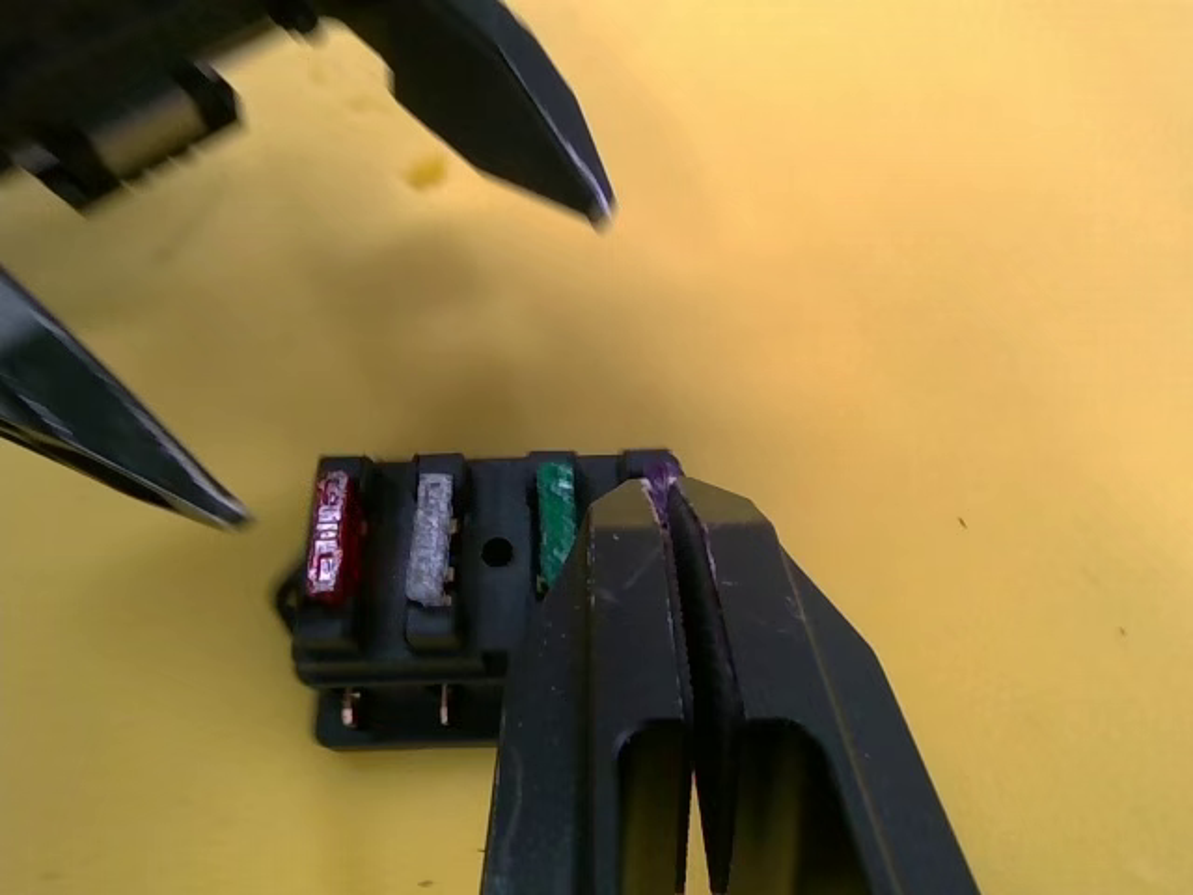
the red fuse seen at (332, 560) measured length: 2.3 cm.
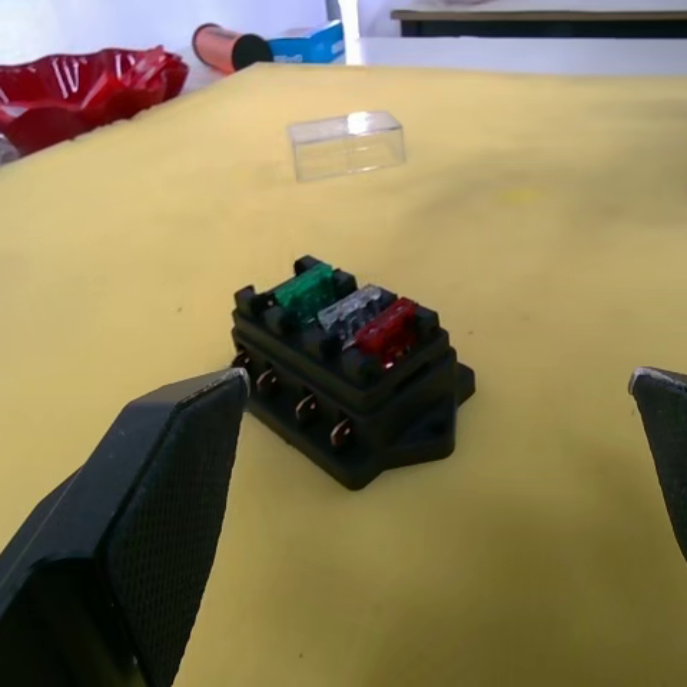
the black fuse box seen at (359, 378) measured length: 7.2 cm.
